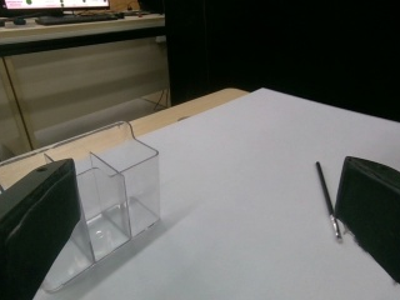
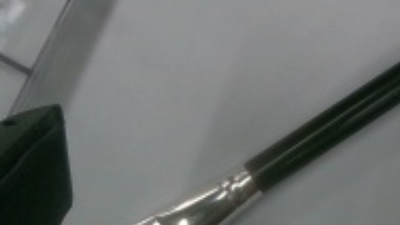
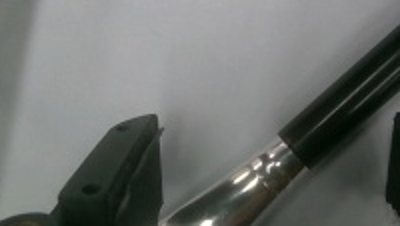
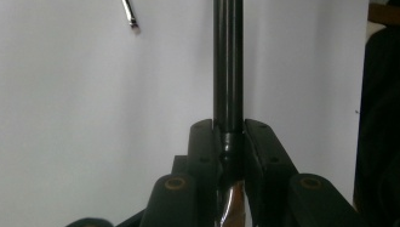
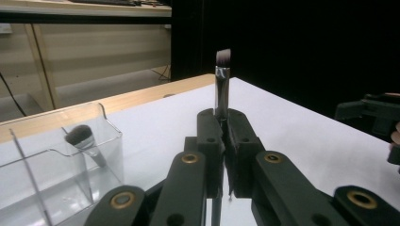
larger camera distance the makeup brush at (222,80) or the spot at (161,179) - The spot at (161,179).
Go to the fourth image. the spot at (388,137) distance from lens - 0.243 m.
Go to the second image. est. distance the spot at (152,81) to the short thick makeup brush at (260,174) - 0.054 m.
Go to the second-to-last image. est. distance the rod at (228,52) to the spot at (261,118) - 0.105 m.
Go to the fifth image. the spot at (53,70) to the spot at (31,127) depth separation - 1.050 m.
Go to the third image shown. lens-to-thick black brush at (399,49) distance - 0.100 m.
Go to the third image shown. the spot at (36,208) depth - 0.122 m.
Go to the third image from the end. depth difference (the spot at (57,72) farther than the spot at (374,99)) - 0.020 m.
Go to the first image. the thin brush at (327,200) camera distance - 0.334 m.
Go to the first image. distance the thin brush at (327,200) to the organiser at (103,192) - 0.261 m.
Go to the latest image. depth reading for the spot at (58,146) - 0.231 m.
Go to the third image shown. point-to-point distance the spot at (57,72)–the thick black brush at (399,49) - 0.089 m.
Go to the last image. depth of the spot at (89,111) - 0.243 m.
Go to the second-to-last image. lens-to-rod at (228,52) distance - 0.086 m.
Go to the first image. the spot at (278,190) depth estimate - 0.353 m.
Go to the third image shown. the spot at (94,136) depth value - 0.120 m.
